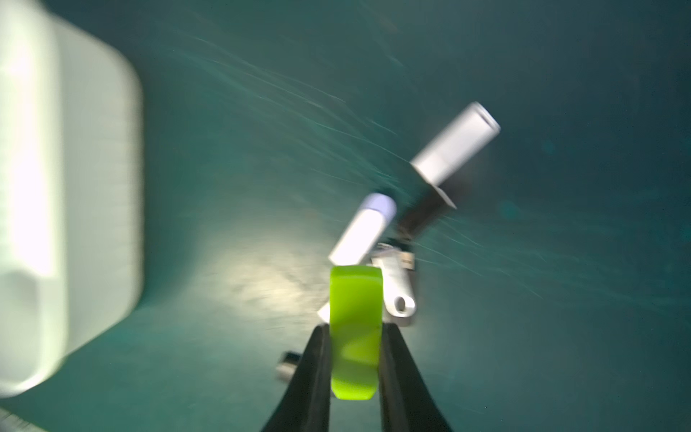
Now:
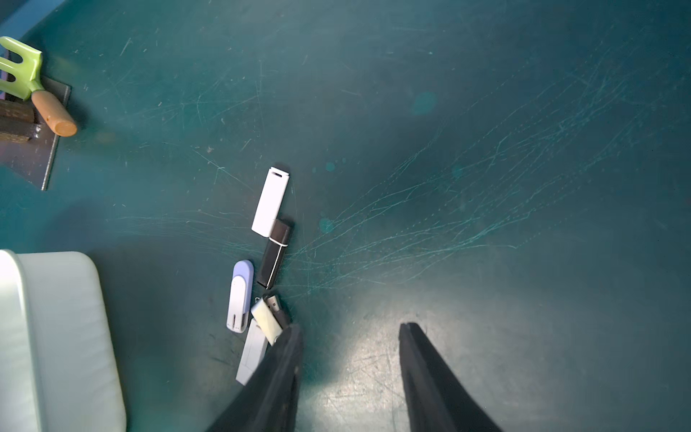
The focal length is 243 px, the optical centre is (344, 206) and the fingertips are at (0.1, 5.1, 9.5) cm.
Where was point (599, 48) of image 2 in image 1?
out of view
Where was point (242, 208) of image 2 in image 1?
[403, 130]
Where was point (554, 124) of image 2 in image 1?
out of view
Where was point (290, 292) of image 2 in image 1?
[425, 255]
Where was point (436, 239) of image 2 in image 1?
[621, 283]
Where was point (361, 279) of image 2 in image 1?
[518, 281]
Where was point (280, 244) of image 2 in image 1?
[446, 201]
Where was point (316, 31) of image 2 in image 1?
out of view
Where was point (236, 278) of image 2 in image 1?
[369, 211]
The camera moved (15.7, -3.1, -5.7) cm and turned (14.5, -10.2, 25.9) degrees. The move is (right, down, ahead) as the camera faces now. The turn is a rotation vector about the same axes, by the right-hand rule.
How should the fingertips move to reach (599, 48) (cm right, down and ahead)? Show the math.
Match in image 1: out of view, so can't triangulate
Depth ≈ 15.3 cm
Right of the camera ≈ 16.2 cm
Down from the camera ≈ -9.3 cm
From the fingertips = (right, down, depth) − fingertips = (16.2, -9.3, 15.3) − (0.1, 5.1, 9.5) = (16.1, -14.4, 5.8) cm
Between the fingers? no
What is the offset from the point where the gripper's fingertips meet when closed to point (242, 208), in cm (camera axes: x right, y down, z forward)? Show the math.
Match in image 1: (403, 130)
Lens distortion: small
With the camera's turn undone = (403, 130) rotated by (-14.5, 10.2, -25.9) degrees = (419, 163)
Parallax in x = 419 − 242 = 177 px
Pixels from centre = 419 − 344 = 75 px
Depth = (focal length × move right − pixels from centre × move ahead) ÷ parallax = (243 × 15.7 − 75 × (-5.7)) ÷ 177 = (3815.1 − (-427.5)) ÷ 177 = 4242.6 ÷ 177 = 24.0 cm
Right of the camera = (x − centre x) × depth ÷ focal length = (242 − 344) × 24.0 ÷ 243 = -10.1 cm
Down from the camera = (y − centre y) × depth ÷ focal length = (208 − 206) × 24.0 ÷ 243 = 0.2 cm
From the fingertips = (right, down, depth) − fingertips = (-10.1, 0.2, 24.0) − (0.1, 5.1, 9.5) = (-10.2, -4.9, 14.5) cm
Between the fingers? no
